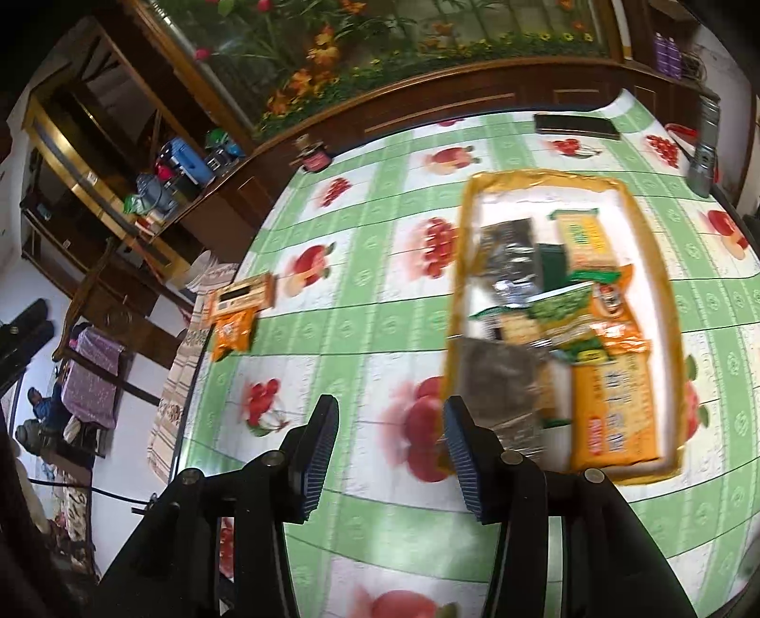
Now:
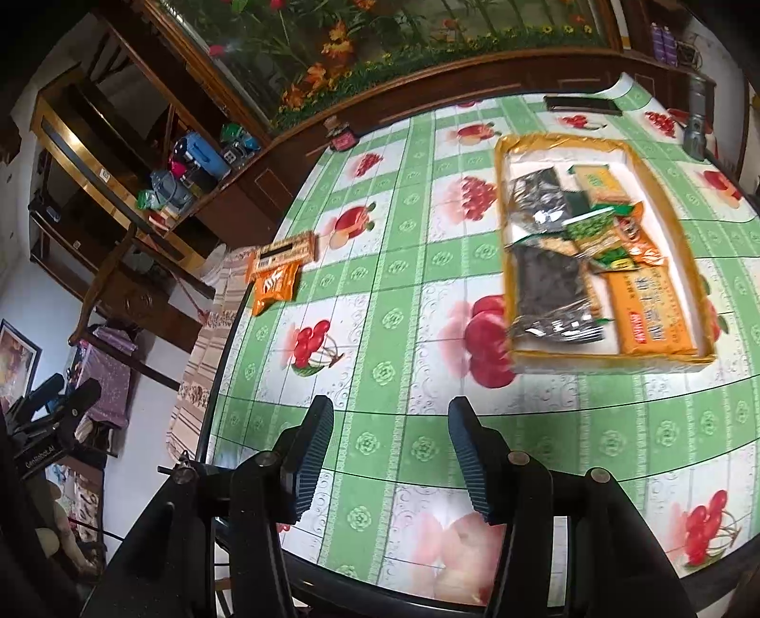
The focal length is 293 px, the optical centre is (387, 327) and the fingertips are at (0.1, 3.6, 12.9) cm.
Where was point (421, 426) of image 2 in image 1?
[355, 507]
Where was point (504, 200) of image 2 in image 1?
[466, 257]
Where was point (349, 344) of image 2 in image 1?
[295, 410]
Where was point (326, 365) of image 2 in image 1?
[274, 429]
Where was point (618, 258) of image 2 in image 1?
[589, 349]
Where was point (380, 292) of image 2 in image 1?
[328, 356]
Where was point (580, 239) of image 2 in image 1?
[546, 323]
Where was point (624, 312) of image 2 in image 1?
[583, 416]
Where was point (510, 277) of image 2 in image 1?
[453, 367]
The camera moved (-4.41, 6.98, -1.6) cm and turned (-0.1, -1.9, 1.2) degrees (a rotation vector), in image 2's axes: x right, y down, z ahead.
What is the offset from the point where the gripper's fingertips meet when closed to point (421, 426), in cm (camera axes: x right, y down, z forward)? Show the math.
Same point in image 1: (355, 507)
Lens distortion: too large to triangulate
Estimated depth ≈ 22.8 cm
Right of the camera ≈ 2.7 cm
Down from the camera ≈ 8.0 cm
Offset = (right, down, depth) - fingertips = (2.7, 8.0, 22.8) - (0.1, 3.6, 12.9) = (2.6, 4.4, 9.9) cm
Is that point where the fingertips would close? no
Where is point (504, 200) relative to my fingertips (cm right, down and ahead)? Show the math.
Same point in image 1: (466, 257)
Lens distortion: too large to triangulate
Estimated depth ≈ 25.3 cm
Right of the camera ≈ 11.5 cm
Down from the camera ≈ -12.5 cm
Offset = (right, down, depth) - fingertips = (11.5, -12.5, 25.3) - (0.1, 3.6, 12.9) = (11.4, -16.1, 12.4) cm
Is that point where the fingertips would close? no
